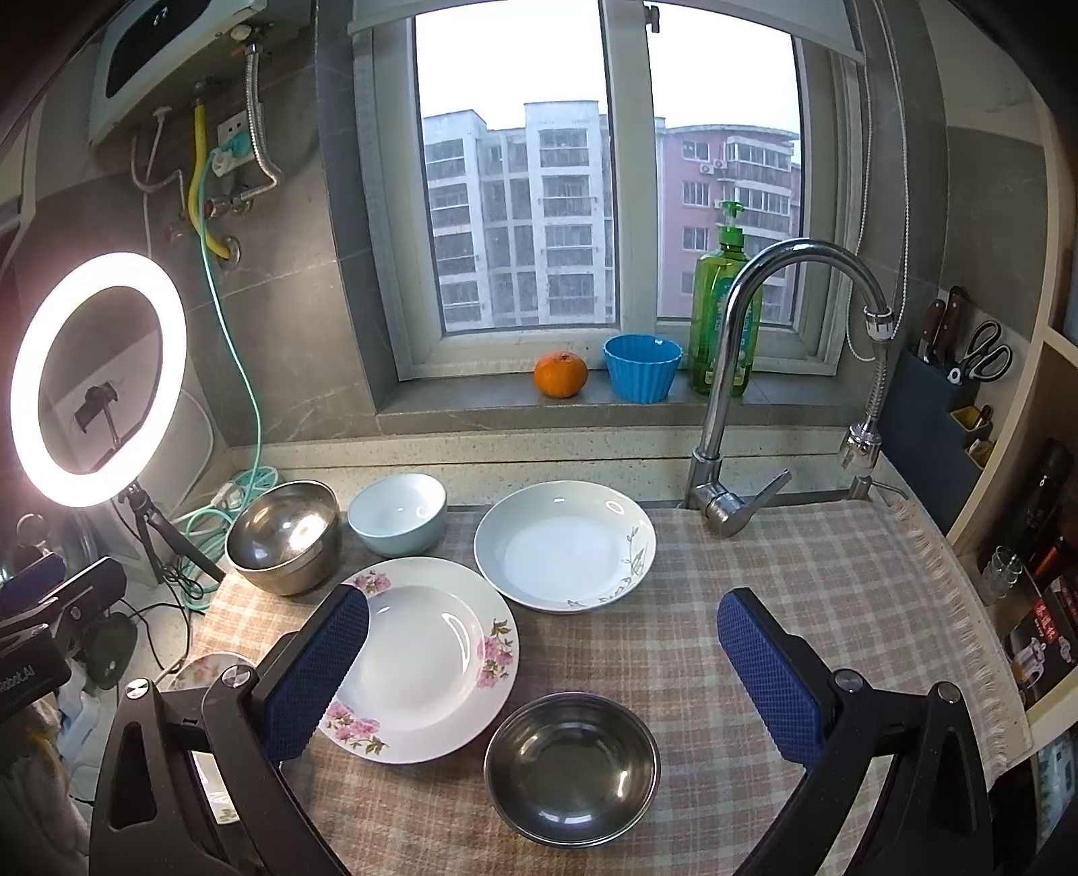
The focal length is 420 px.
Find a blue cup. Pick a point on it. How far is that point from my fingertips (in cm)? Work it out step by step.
Where the fingertips would meet: at (544, 582), depth: about 12.9 cm
Blue cup: at (642, 368), depth: about 52.5 cm
Ahead = object depth - fingertip depth = 52.5 - 12.9 = 39.6 cm
Right of the fingertips: about 13.1 cm
Down from the fingertips: about -16.8 cm
Distance = sqrt(ahead^2 + right^2 + down^2) = sqrt(39.6^2 + 13.1^2 + (-16.8)^2) = 45.0 cm
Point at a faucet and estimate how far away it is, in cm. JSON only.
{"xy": [720, 377], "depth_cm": 37.3}
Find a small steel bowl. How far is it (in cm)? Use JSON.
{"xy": [571, 769], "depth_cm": 24.0}
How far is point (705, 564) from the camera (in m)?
0.404
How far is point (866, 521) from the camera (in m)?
0.424
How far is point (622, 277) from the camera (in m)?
0.584
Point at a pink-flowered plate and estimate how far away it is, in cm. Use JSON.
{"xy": [425, 661], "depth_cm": 33.0}
